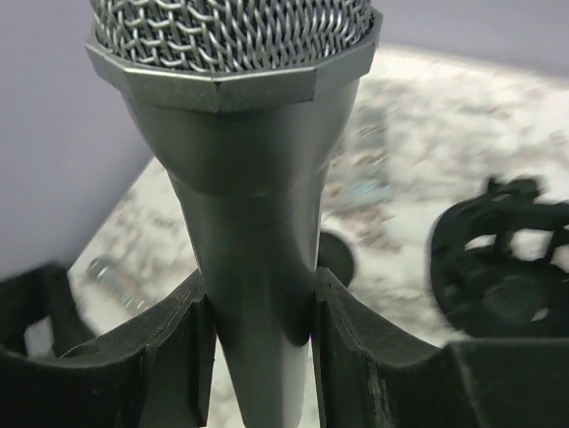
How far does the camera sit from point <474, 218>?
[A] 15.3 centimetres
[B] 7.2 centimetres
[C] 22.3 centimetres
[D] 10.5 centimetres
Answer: C
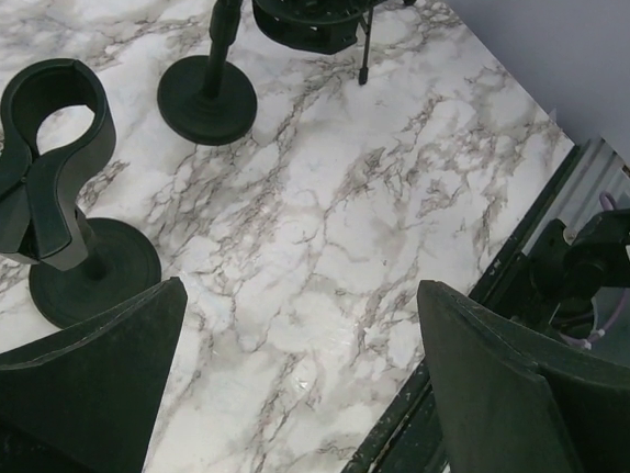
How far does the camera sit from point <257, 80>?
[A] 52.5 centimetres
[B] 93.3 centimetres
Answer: A
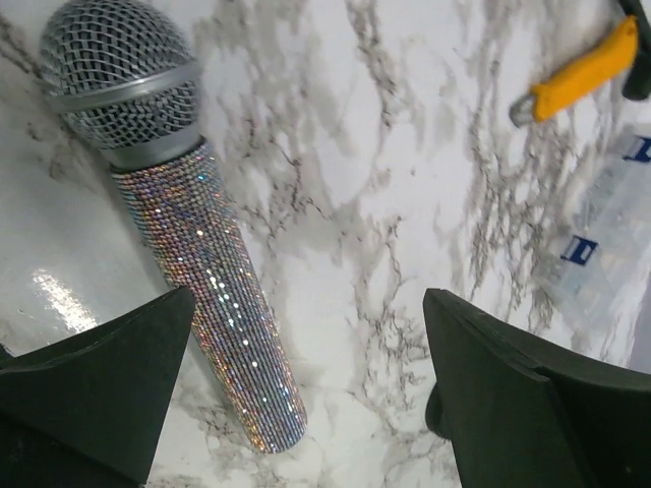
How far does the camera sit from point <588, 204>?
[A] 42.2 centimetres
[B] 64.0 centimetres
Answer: A
